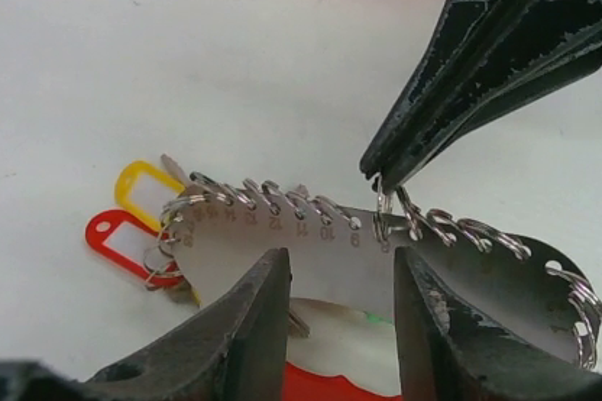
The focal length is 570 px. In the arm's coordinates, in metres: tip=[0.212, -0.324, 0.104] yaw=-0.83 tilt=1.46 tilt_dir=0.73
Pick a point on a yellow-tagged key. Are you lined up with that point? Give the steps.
Yellow-tagged key: pixel (145, 187)
Where the gripper would land if lowered straight down: (317, 360)
Gap right in the picture ≈ -0.080 m
Gap up in the picture ≈ 0.074 m
Picture right, in the arm's axes = (cos(yaw), sin(yaw)) = (cos(-0.83), sin(-0.83)) = (0.675, -0.738)
Picture up, in the arm's axes = (-sin(yaw), cos(yaw)) = (0.738, 0.675)
Move = gap right × picture right + gap up × picture up = -0.080 × (0.675, -0.738) + 0.074 × (0.738, 0.675) = (0.001, 0.109) m
Target = tip + move = (0.212, -0.324) + (0.001, 0.109) = (0.213, -0.215) m
Length of the move = √(0.001² + 0.109²) = 0.109 m
Lined up (within 0.02 m)? 0.109 ≥ 0.02, so no
